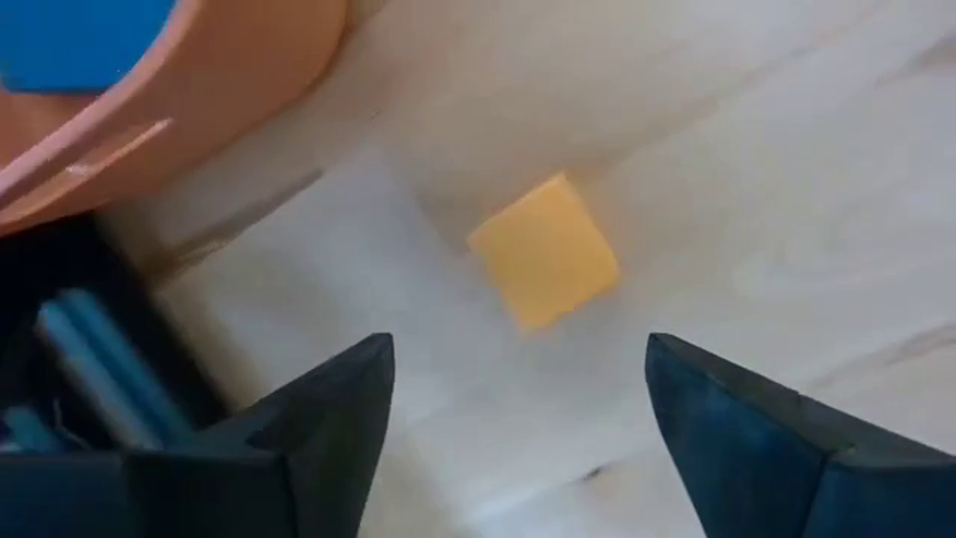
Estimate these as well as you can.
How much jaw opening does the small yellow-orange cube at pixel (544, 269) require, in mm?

approximately 30 mm

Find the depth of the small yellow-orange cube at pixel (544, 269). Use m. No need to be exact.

approximately 0.13 m

